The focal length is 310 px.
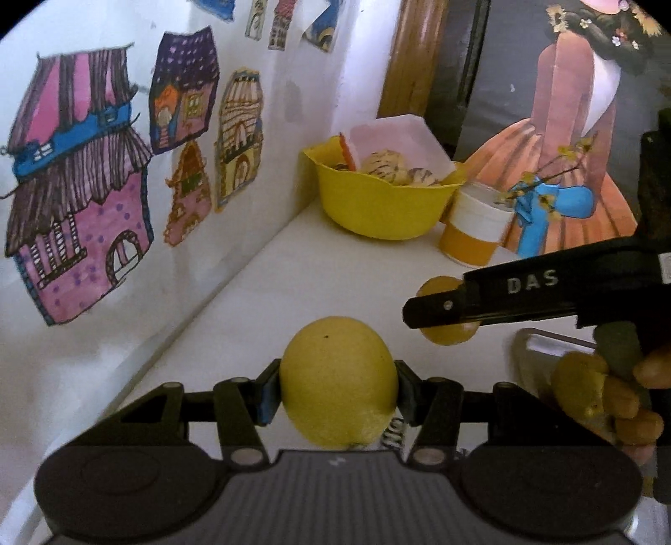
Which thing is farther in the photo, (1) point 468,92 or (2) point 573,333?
(1) point 468,92

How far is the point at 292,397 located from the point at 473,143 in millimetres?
701

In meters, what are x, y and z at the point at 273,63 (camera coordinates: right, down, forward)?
(-0.054, -0.193, 0.207)

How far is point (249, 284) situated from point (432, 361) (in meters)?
0.174

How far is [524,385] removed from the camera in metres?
0.218

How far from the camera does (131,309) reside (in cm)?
13.6

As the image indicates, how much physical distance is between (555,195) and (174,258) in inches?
31.53

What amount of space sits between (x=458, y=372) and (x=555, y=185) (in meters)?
0.647

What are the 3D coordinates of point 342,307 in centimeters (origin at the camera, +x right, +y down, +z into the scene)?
(0.5, 1.5, 27.6)

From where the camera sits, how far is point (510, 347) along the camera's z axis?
0.270 m

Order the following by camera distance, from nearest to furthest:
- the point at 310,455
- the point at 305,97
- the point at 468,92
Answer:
the point at 310,455, the point at 305,97, the point at 468,92

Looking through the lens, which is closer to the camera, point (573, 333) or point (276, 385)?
point (276, 385)

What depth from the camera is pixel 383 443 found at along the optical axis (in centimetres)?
17.3

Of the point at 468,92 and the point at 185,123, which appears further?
the point at 468,92

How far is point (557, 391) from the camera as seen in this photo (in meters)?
0.202

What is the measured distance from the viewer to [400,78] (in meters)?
0.396

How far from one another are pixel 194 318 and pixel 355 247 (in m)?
0.211

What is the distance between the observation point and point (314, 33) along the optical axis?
25.4 cm

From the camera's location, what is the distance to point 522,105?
1.699 feet

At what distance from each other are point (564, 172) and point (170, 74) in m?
0.803

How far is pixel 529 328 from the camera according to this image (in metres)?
0.309

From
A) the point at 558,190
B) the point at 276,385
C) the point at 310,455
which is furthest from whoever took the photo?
the point at 558,190

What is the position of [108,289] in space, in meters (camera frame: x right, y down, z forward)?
(-0.109, -0.001, 0.118)
